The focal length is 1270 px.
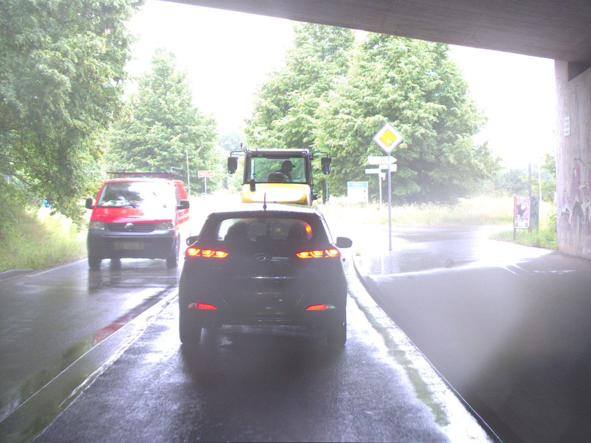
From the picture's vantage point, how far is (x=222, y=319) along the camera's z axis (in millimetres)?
12172

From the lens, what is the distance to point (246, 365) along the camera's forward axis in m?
11.8

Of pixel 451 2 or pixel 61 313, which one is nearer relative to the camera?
pixel 61 313

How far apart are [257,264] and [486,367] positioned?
264 cm

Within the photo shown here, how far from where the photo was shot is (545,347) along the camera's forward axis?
11943 mm

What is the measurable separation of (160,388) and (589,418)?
12.2 feet

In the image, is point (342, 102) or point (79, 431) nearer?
point (79, 431)

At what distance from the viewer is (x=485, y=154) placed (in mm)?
60764

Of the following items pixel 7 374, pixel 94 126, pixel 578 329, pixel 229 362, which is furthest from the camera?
pixel 94 126

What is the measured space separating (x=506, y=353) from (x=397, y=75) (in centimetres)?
5000

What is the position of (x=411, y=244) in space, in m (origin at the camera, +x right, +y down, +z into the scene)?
(2.92, 0.57, 31.79)

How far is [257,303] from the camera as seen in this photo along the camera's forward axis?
12242 mm

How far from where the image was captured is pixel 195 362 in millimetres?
12135

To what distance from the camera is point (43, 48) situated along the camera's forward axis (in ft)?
86.5

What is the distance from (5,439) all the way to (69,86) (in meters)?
18.0

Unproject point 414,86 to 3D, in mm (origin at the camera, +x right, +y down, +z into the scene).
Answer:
(5701, -6425, 60701)

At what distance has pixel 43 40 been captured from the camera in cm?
2615

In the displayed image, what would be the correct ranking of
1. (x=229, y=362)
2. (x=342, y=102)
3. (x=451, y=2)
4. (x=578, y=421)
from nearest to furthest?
1. (x=578, y=421)
2. (x=229, y=362)
3. (x=451, y=2)
4. (x=342, y=102)

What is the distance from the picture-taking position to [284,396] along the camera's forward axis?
9.81 metres

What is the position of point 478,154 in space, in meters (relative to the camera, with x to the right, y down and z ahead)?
(8.75, -3.17, 60.41)

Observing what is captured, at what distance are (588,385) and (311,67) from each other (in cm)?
6258

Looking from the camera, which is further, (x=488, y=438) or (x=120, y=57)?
(x=120, y=57)

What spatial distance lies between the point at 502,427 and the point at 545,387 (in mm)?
1406
